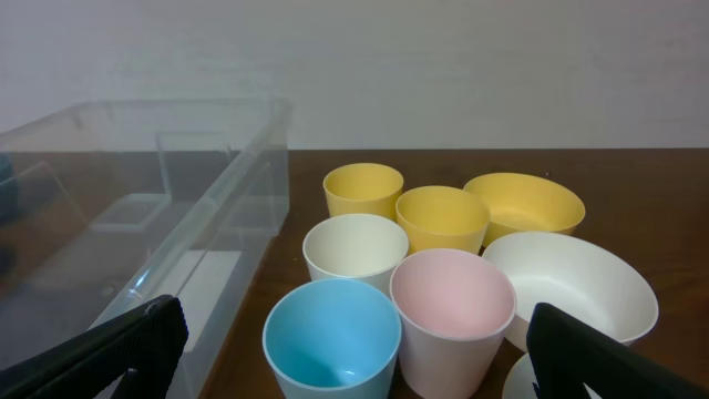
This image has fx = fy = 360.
Image up/down needed from the tool axis for the light blue cup @ <334, 337>:
down
the light blue cup @ <334, 337> depth along approach from fingertips:
0.115 m
gripper advance to level with the pink cup @ <453, 317>:
0.132 m
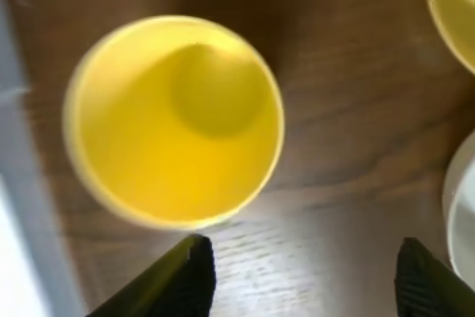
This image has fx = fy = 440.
the yellow cup @ <172, 121> depth along approach from fingertips:
0.134 m
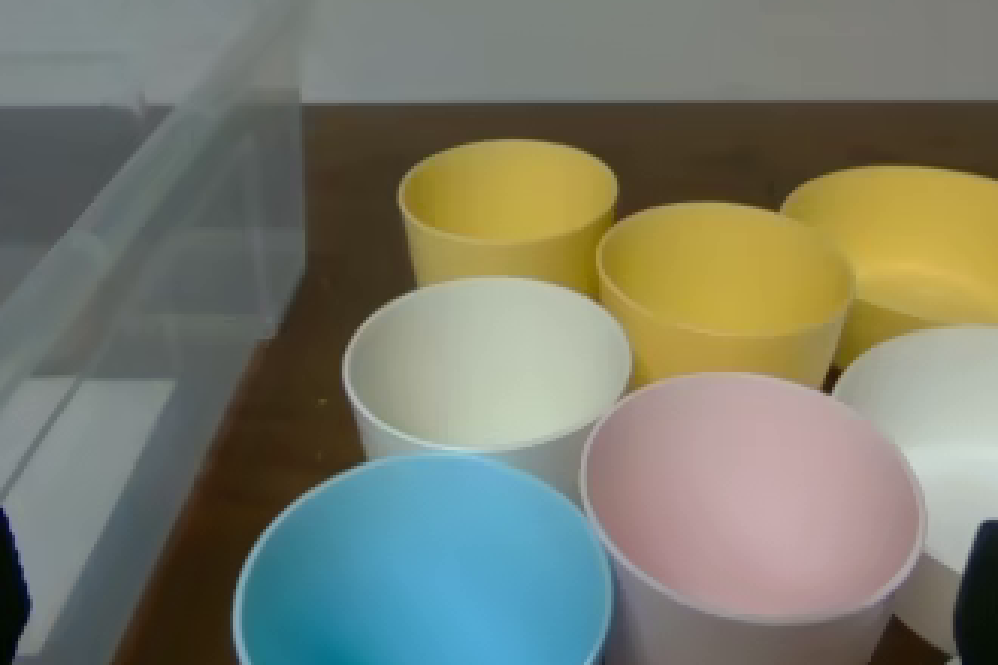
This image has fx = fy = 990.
the pink cup @ <754, 512> depth along approach from fingertips:
0.136 m
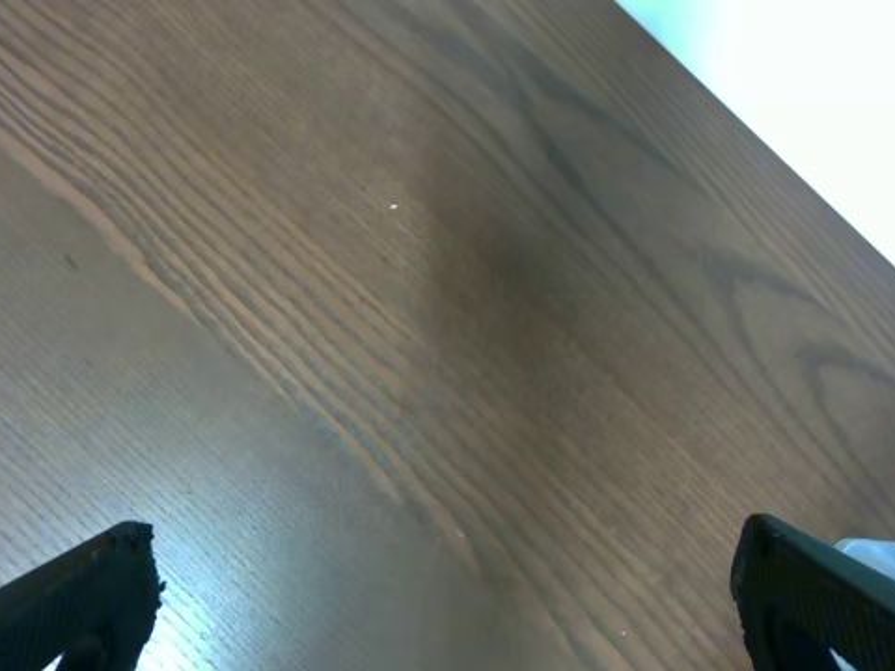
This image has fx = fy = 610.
the soft sheen @ <234, 561> depth along approach from fingertips:
0.169 m
